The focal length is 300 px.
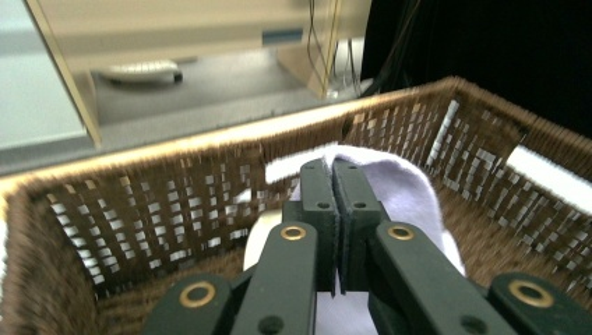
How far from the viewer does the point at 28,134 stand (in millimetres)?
1173

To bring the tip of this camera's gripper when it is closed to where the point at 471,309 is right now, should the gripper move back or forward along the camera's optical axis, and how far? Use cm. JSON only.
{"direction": "back", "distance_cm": 6.3}

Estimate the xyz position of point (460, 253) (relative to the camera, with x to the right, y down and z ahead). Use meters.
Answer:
(0.161, 0.084, 0.293)

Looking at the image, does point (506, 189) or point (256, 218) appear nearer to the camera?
point (256, 218)

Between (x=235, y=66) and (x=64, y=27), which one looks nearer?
(x=64, y=27)

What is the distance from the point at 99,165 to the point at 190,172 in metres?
0.06

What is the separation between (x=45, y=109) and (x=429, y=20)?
164.5 cm

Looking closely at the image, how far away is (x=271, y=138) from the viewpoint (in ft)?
0.77

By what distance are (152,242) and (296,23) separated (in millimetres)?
1436

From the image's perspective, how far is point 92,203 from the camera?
0.621ft

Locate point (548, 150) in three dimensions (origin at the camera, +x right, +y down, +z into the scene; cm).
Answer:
(22.3, -1.5, 26.4)

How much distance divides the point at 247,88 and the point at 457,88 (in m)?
1.59

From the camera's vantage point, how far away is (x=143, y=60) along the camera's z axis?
1233mm

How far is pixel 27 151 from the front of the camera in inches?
46.87

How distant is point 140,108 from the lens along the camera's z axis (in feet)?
5.09

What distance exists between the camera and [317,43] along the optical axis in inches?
62.32

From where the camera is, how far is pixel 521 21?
1.07 meters

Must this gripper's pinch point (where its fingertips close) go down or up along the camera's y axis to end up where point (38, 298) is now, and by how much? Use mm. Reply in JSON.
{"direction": "down", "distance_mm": 52}

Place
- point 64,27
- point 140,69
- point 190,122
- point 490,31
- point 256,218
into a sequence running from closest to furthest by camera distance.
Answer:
1. point 256,218
2. point 64,27
3. point 490,31
4. point 190,122
5. point 140,69

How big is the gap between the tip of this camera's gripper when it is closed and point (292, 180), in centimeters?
16.2

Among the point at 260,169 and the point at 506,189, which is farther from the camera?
the point at 506,189

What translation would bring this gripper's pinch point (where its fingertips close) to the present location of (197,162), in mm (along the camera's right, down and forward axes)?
(-79, -10, 100)

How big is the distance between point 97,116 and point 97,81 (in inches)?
15.53

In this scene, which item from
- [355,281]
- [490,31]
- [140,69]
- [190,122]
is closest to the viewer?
[355,281]

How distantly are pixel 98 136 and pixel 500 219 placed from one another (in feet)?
4.81

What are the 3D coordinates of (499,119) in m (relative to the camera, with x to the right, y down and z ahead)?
(0.199, -0.046, 0.292)

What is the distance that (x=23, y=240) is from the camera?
140 mm
